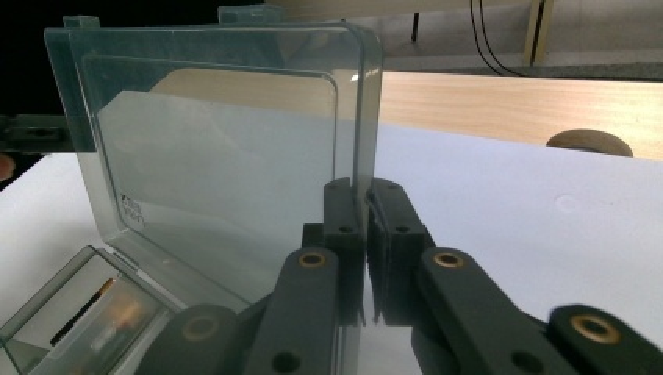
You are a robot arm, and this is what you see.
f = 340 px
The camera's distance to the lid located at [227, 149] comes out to 16.8 cm.
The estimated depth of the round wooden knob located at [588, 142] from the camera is 24.0 cm.
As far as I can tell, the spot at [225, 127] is 16.4 cm from the camera.
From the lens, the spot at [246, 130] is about 15.7 cm away.
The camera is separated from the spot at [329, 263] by 7.0 cm.
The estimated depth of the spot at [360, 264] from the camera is 8.1 cm.
